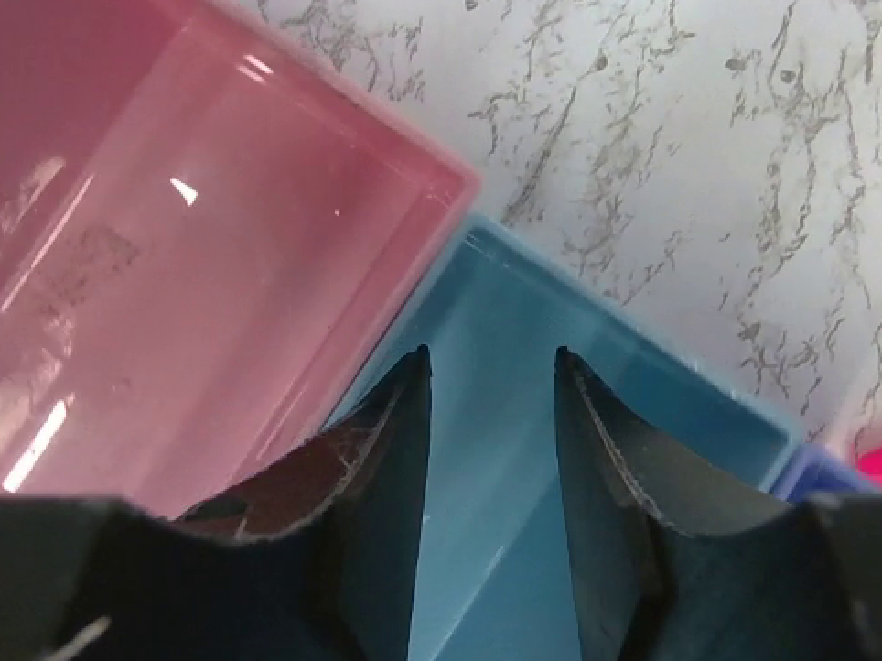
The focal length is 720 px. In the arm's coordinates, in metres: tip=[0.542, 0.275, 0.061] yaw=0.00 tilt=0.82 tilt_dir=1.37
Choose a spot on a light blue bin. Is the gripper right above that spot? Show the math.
Light blue bin: at (493, 312)
Spot straight below the gripper: (461, 339)
Gap right in the image ≈ 0.009 m
Gap up in the image ≈ 0.007 m
Image right, in the arm's axes = (cos(yaw), sin(yaw)) = (cos(0.00), sin(0.00)) = (1.000, 0.000)
Image up, in the arm's axes = (-sin(yaw), cos(yaw)) = (0.000, 1.000)
Move = gap right · image right + gap up · image up = 0.009 · (1.000, 0.000) + 0.007 · (0.000, 1.000) = (0.009, 0.007) m
New position = tip + move = (0.542, 0.275) + (0.009, 0.007) = (0.551, 0.282) m
Distance to move = √(0.009² + 0.007²) = 0.011 m
Lined up (within 0.02 m)? 0.011 < 0.02, so yes
